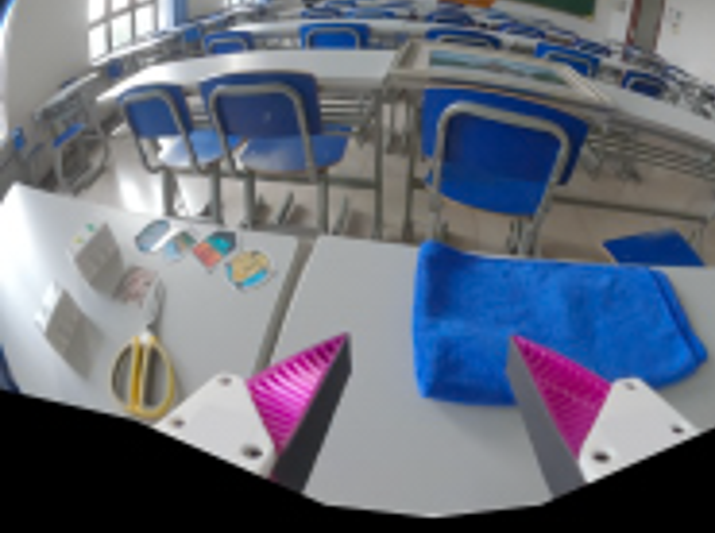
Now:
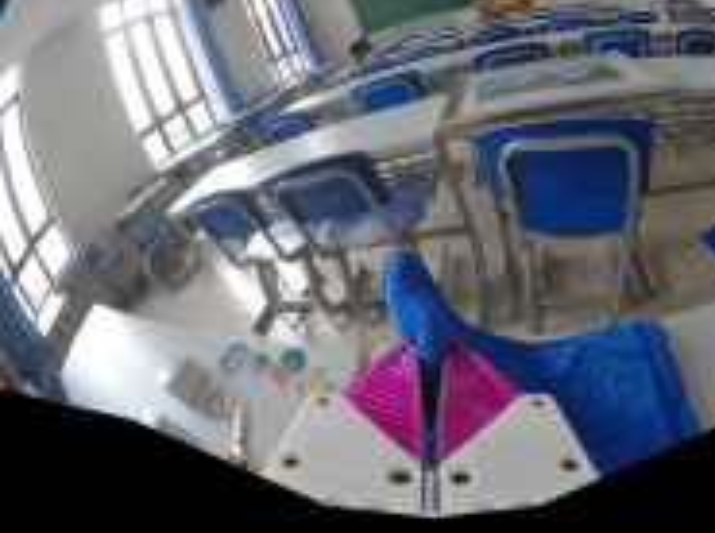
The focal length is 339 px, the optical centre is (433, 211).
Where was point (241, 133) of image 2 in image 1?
[176, 45]
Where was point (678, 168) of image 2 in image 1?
[586, 187]
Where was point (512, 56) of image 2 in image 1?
[464, 39]
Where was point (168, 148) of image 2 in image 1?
[107, 45]
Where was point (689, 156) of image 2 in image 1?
[600, 181]
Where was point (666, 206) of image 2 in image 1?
[566, 217]
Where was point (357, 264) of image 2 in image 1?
[259, 195]
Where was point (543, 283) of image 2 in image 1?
hidden
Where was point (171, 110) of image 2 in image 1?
[123, 7]
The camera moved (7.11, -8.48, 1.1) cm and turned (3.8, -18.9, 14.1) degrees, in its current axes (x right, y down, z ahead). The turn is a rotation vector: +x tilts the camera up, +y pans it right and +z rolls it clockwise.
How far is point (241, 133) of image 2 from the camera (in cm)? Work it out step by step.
Same point in image 1: (176, 45)
Lens distortion: too large to triangulate
Depth by eye ≈ 341.0 cm
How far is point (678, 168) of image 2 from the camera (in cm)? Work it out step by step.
Same point in image 1: (586, 187)
Lens distortion: too large to triangulate
Depth by eye ≈ 162.1 cm
